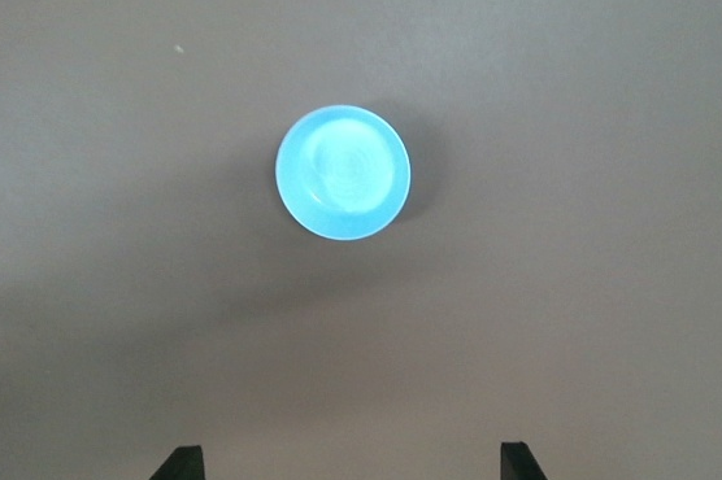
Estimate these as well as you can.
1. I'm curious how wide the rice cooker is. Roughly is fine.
not in this picture
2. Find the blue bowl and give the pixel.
[343, 170]
